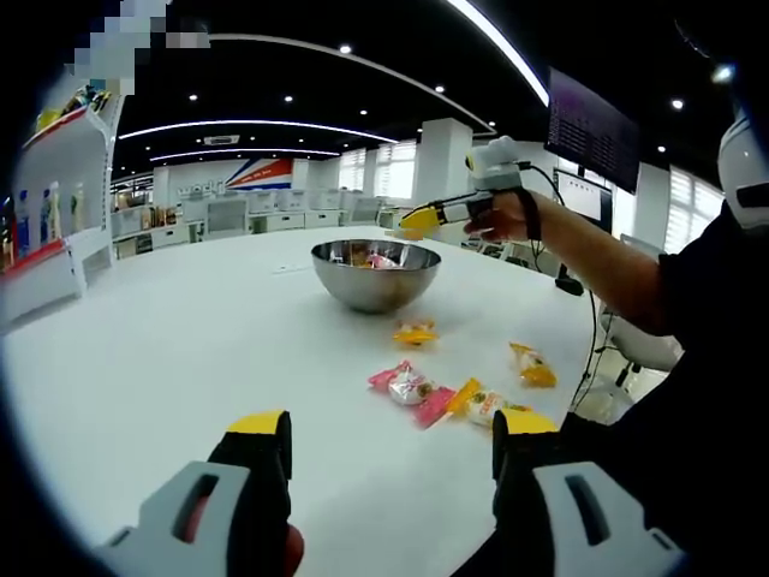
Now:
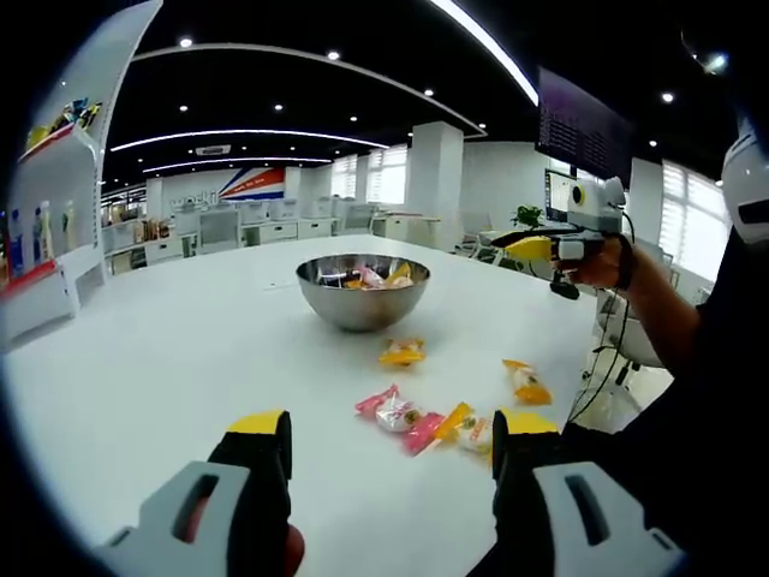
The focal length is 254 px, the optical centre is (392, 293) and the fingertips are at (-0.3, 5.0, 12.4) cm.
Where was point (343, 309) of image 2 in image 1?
[356, 288]
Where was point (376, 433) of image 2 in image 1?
[389, 406]
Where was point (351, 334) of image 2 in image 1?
[362, 316]
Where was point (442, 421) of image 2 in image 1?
[453, 395]
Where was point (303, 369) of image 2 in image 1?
[315, 347]
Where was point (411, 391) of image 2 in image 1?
[423, 366]
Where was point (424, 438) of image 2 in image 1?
[436, 410]
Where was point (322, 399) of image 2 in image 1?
[334, 376]
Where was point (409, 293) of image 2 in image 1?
[421, 276]
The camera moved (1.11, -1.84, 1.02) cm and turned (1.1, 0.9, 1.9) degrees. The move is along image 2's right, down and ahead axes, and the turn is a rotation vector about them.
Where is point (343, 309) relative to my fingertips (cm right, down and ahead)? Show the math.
In image 1: (356, 288)
Lens distortion: small
With the camera's turn undone = (356, 288) rotated by (-1.1, -0.9, -1.9) degrees = (352, 294)
Shift in y = 294 − 309 = -15 px
Pixels from centre = 294 − 293 = 1 px
Depth = (focal length × move down − pixels from centre × move ahead) / shift = (254 × (-1.84) − 1 × 1.02) / (-15) = (-467.36 − 1.02) / (-15) = -468.38 / (-15) = 31.2 cm
Right of the camera ≈ -6.2 cm
Down from the camera ≈ 2.0 cm
Offset = (right, down, depth) − fingertips = (-6.2, 2.0, 31.2) − (-0.3, 5.0, 12.4) = (-5.9, -3.0, 18.8) cm
Between the fingers? no
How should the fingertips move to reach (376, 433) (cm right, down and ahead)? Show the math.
In image 1: (389, 406)
Lens distortion: too large to triangulate
Depth ≈ 20.2 cm
Right of the camera ≈ -1.4 cm
Down from the camera ≈ 12.5 cm
Offset = (right, down, depth) − fingertips = (-1.4, 12.5, 20.2) − (-0.3, 5.0, 12.4) = (-1.1, 7.5, 7.8) cm
Between the fingers? no
